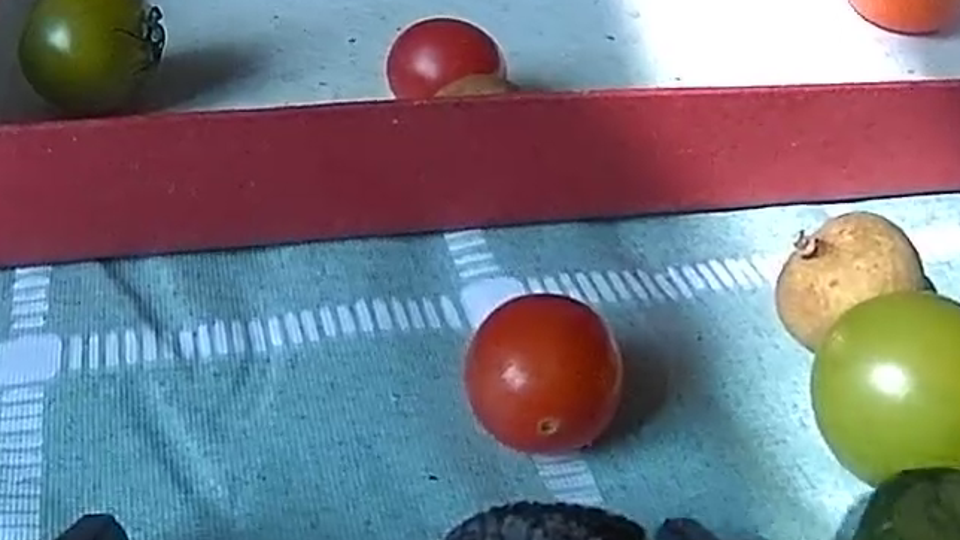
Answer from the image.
As a shutter curtain closes across the frame starting from the right, which is hidden last, the tan round fruit at [859, 257] or the small red tomato at [544, 364]?
the small red tomato
Using column numbers that increase to the right, is the column of the small red tomato at [544, 364] the bigger number compared with the tan round fruit at [859, 257]?
no
If pixel rows were numbered from the bottom of the photo upward, which of the dark green tomato at [90, 41] or the tan round fruit at [859, 257] would sit on a lower-numbered row?
the tan round fruit
Pulling a blind down over this picture from the top, which disappears first: the tan round fruit at [859, 257] or the yellow-green tomato at [910, 370]?
the tan round fruit
Would a stick that only spans the distance from the camera to the dark green tomato at [90, 41] be long enough to touch the yellow-green tomato at [910, 370] from the camera?
yes
